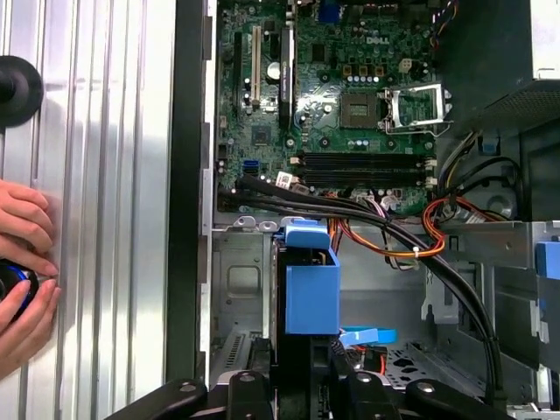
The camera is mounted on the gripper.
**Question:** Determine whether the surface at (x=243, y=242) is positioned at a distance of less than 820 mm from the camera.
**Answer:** yes

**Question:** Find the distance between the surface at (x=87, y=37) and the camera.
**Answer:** about 16.1 in

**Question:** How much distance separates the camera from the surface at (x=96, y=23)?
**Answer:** about 16.2 in

